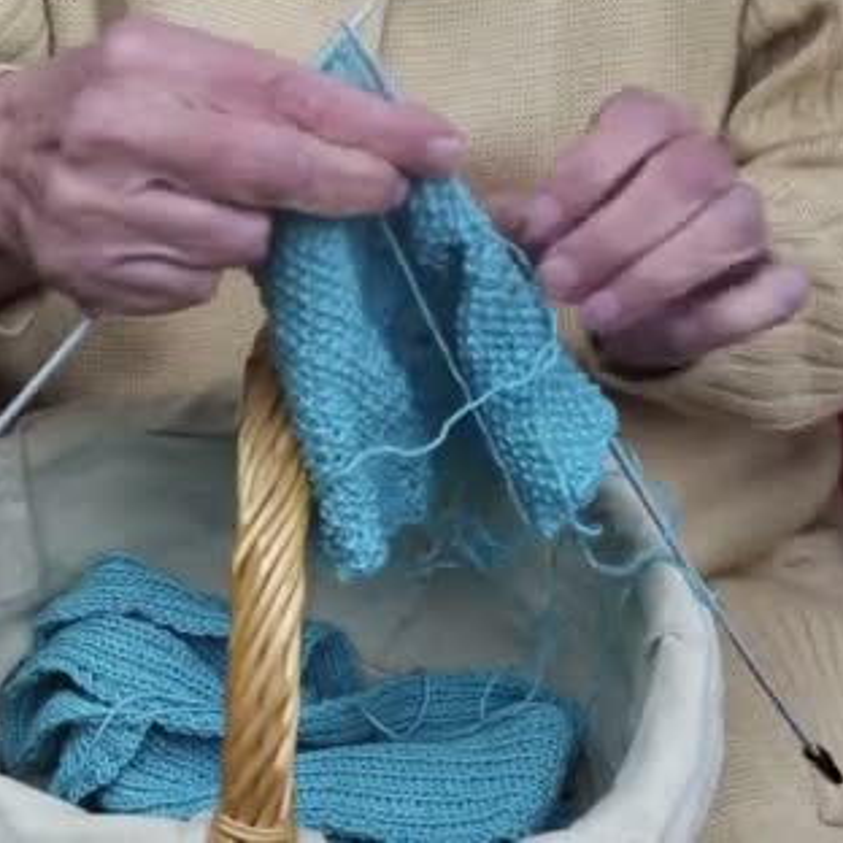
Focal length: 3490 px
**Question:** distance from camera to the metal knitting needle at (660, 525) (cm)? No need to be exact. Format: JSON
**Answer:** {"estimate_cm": 113}

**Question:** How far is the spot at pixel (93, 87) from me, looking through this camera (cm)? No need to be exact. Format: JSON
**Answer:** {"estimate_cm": 106}

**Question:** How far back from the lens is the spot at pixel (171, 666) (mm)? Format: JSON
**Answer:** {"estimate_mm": 1201}

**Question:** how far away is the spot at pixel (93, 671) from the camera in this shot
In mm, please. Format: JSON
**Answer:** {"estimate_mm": 1191}

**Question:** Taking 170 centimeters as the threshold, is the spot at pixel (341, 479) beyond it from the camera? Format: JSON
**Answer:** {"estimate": false}

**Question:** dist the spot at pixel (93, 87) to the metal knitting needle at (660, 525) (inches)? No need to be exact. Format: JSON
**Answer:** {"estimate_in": 9}

